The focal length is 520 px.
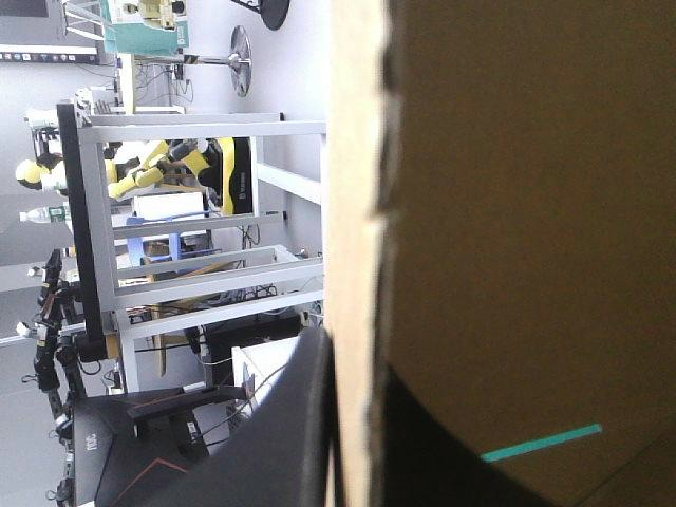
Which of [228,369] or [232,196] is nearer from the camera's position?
[228,369]

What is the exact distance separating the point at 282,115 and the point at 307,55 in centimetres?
44.5

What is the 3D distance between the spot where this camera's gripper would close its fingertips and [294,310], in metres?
2.353

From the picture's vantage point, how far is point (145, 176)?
311.9 centimetres

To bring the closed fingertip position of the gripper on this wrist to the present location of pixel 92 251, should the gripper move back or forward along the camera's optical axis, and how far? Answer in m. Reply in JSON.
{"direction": "forward", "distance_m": 1.524}

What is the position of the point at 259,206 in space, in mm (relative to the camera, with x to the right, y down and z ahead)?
(-442, -122, 3099)

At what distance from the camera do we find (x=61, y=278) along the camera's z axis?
2.288 m

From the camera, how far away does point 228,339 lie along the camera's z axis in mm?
2181

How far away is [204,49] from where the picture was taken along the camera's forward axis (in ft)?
13.551

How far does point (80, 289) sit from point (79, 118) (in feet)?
1.748

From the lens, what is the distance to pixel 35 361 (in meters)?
1.799

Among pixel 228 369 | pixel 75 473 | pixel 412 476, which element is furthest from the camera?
pixel 228 369

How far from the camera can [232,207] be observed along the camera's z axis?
341.3 cm

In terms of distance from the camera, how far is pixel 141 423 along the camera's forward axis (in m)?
1.582

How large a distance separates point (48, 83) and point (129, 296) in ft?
13.525

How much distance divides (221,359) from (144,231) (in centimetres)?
104.1

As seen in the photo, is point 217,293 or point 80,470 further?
point 217,293

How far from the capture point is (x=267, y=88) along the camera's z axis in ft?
10.000

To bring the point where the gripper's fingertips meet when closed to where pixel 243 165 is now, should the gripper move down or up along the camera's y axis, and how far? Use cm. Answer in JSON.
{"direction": "up", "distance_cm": 41.7}

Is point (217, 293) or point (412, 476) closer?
point (412, 476)

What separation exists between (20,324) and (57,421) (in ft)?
1.205

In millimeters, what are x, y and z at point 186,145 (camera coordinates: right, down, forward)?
(-910, -506, 3236)

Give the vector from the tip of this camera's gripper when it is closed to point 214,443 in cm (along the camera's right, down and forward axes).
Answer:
(-39.1, 67.9, 160.7)

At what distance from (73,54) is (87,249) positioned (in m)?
4.270

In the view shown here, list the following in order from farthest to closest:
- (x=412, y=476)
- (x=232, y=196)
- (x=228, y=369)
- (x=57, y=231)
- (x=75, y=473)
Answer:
(x=57, y=231) → (x=232, y=196) → (x=228, y=369) → (x=75, y=473) → (x=412, y=476)

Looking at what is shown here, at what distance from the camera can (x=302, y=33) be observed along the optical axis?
253.0 centimetres

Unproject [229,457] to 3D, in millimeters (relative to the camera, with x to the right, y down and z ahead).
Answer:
(-14, 30, 69)
